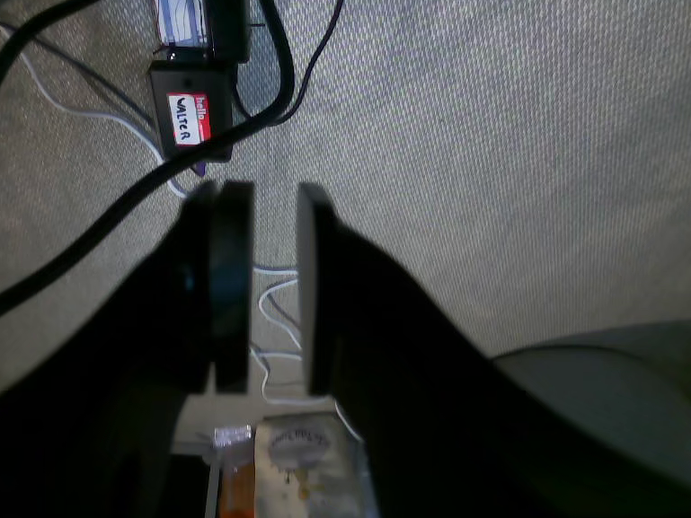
> I want the one farther from the camera, point 472,136 or point 501,6.
Point 472,136
> Tell me the distance between the camera and point 508,113. I need it in inches.
13.1 inches
> What's the distance to point 407,125 from the camera position, in inches?
13.0 inches
